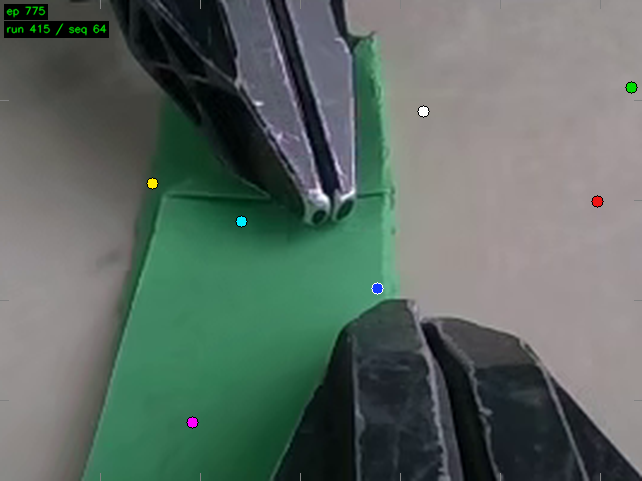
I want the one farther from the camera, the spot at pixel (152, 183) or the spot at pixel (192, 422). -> spot at pixel (152, 183)
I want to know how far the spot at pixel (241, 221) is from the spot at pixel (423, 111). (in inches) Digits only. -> 1.4
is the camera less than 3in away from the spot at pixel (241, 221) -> No.
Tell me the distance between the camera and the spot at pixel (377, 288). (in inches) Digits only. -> 4.5
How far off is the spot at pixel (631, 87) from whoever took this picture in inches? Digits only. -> 5.3
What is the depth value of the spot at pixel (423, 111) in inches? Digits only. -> 5.6
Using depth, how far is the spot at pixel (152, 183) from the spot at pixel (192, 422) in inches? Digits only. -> 1.9
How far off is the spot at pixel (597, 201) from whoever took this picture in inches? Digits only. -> 4.9
